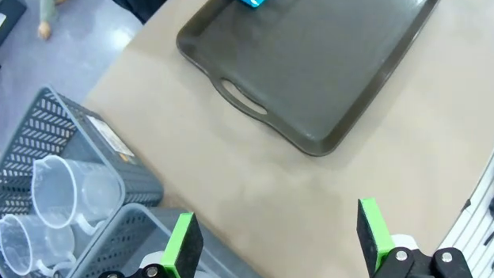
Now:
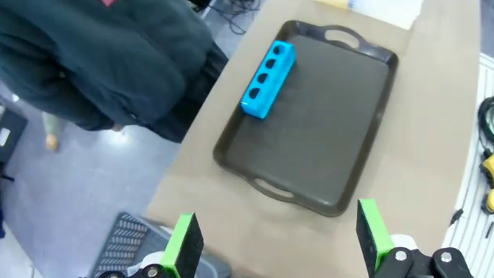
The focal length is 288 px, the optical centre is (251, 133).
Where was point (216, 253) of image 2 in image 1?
[150, 168]
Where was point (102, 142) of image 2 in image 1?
[94, 35]
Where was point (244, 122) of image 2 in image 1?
[229, 7]
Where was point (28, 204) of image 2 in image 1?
[9, 93]
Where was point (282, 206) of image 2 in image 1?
[249, 123]
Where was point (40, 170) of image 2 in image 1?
[27, 59]
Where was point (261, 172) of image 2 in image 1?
[235, 74]
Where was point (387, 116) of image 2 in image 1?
[416, 50]
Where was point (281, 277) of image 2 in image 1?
[225, 220]
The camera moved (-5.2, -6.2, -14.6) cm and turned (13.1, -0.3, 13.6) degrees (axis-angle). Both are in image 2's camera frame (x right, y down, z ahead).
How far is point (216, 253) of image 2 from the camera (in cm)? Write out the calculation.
Match in image 1: (150, 168)
Lens distortion: too large to triangulate
Estimated depth ≈ 54.0 cm
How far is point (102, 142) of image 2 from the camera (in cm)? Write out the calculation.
Match in image 1: (94, 35)
Lens distortion: too large to triangulate
Estimated depth ≈ 184.0 cm
